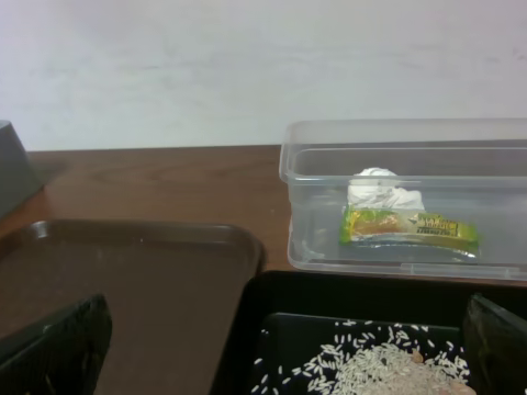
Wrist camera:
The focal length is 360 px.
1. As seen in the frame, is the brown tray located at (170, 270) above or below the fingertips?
The brown tray located at (170, 270) appears above the fingertips in the frame.
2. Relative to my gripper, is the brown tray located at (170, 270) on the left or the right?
Left, that's it.
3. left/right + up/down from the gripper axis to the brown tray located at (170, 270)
It's 11.3 cm left and 14.6 cm down in the gripper's frame.
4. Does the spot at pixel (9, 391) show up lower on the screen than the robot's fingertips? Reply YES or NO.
YES.
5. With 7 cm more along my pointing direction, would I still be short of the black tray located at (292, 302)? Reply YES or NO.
YES.
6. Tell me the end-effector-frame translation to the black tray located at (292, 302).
The fingertips will meet the black tray located at (292, 302) after a gripper-frame move of 0.9 cm right, 13.4 cm down and 16.3 cm forward.
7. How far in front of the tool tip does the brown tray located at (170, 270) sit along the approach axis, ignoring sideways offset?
22.2 cm forward.
